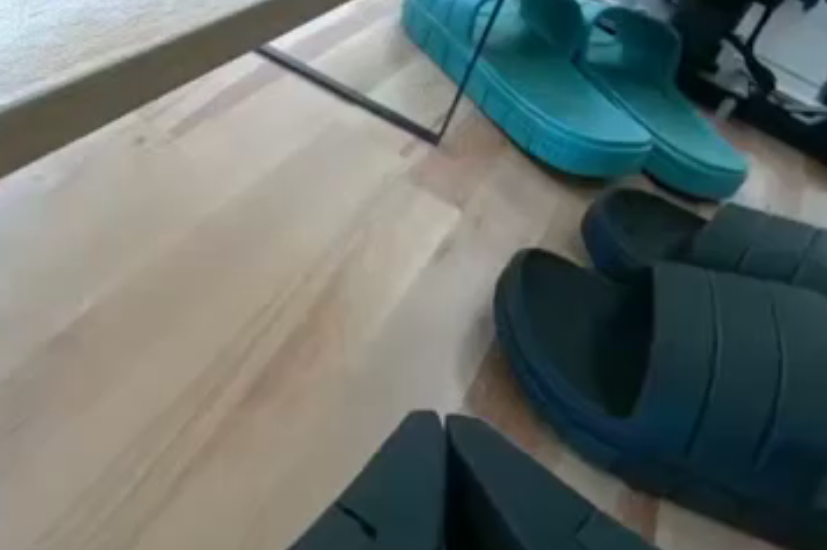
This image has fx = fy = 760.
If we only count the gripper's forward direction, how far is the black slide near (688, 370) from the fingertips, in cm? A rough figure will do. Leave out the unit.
16

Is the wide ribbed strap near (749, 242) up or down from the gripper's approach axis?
down

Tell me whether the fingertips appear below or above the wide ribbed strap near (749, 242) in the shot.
Below

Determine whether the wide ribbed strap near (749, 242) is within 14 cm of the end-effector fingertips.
Nope

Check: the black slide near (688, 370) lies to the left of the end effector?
Nope

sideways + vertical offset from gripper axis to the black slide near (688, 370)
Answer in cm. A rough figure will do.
right by 10 / down by 6

